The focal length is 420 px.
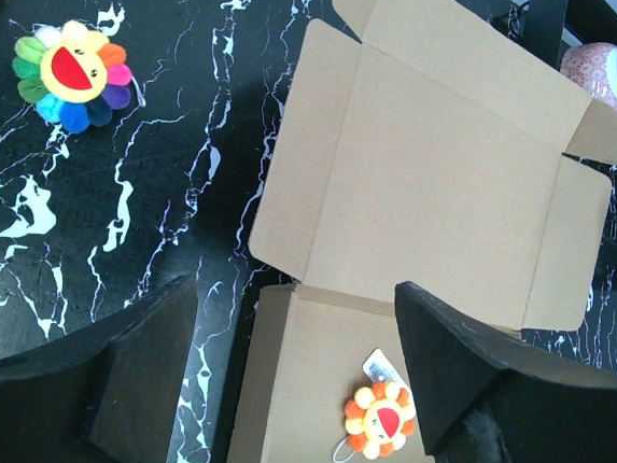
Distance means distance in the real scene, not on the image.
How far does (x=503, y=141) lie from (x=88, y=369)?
0.389m

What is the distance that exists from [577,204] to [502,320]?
0.145m

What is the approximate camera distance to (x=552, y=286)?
0.417 metres

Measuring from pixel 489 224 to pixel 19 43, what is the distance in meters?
0.390

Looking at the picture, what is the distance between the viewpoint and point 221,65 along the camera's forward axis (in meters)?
0.345

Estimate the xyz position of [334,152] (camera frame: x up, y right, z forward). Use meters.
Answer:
(0.056, 0.018, 0.299)

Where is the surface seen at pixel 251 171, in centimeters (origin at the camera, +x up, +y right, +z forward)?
(5.0, -4.8, 35.1)

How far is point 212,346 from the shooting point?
12.79 inches

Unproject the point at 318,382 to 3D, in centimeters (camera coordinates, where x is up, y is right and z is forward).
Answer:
(-13.2, 0.8, 36.5)

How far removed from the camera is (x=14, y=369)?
6.3cm

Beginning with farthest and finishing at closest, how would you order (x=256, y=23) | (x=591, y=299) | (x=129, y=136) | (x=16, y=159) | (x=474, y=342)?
1. (x=591, y=299)
2. (x=256, y=23)
3. (x=129, y=136)
4. (x=16, y=159)
5. (x=474, y=342)

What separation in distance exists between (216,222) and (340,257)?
103 millimetres

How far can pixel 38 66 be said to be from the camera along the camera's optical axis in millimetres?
269

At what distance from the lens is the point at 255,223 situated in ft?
0.852

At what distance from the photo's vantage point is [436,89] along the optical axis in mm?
339

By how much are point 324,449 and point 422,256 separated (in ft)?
0.617

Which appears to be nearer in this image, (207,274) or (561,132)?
(207,274)

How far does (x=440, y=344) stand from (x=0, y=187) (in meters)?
0.289

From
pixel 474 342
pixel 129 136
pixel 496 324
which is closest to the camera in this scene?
pixel 474 342

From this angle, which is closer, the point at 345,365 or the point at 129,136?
the point at 129,136

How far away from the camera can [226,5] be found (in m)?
0.351

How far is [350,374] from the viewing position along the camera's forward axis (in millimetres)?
381

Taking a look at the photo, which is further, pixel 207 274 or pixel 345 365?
pixel 345 365
